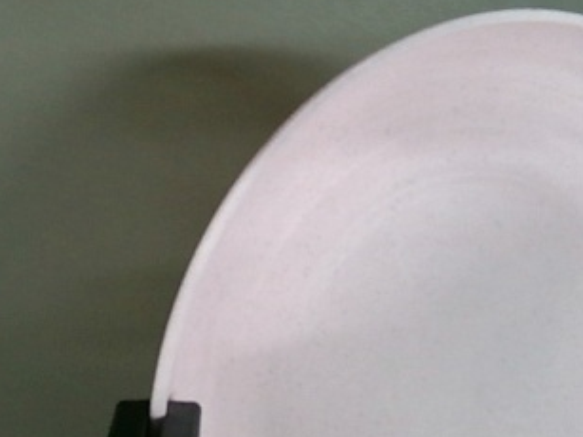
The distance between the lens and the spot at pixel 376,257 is 18.8 cm.
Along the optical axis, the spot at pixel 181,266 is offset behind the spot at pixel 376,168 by 10.1 cm.
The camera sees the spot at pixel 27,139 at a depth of 25.2 cm.
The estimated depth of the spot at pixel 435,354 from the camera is 20.2 cm.
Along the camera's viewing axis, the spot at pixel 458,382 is 20.7 cm out.
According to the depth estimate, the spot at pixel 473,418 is 21.0 cm from the camera.
